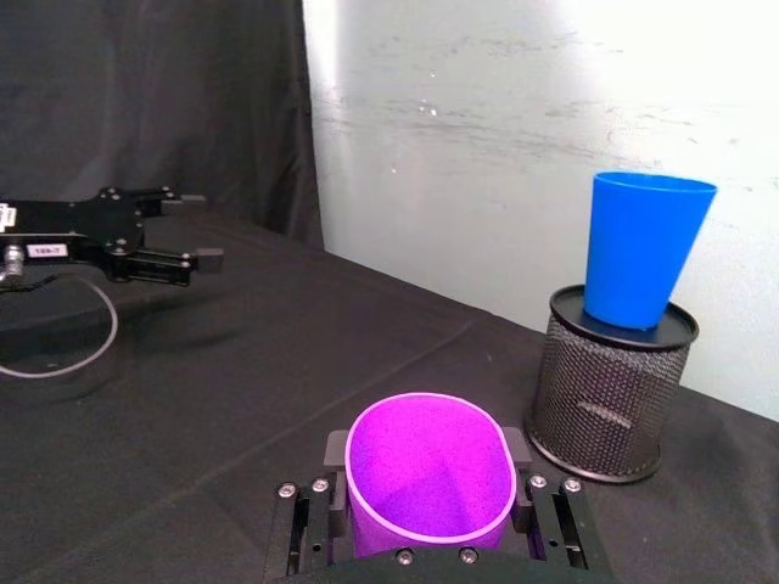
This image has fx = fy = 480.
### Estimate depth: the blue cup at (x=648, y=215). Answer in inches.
It's 10 inches away.

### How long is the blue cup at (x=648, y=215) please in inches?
Best guess, 4 inches.

